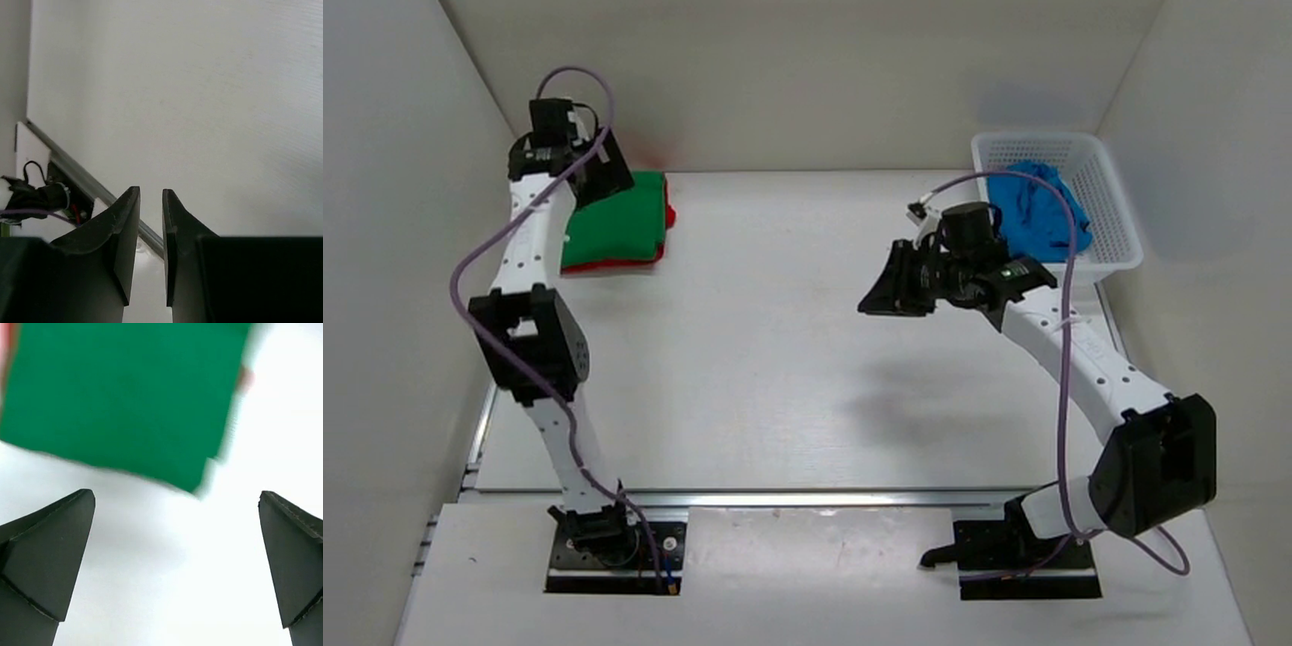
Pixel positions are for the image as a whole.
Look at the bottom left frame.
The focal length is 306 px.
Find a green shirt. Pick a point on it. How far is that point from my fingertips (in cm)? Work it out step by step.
Where the fingertips would meet: pixel (174, 496), depth: about 14.9 cm
Green shirt: pixel (123, 374), depth: about 30.2 cm
Forward = object depth - fingertip depth = 30.2 - 14.9 = 15.3 cm
Right of the fingertips: about -5.7 cm
Down from the fingertips: about -10.4 cm
Straight-line distance = sqrt(forward^2 + right^2 + down^2) = sqrt(15.3^2 + (-5.7)^2 + (-10.4)^2) = 19.4 cm
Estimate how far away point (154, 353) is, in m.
0.304
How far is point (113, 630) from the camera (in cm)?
34.9
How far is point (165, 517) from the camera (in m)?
0.347
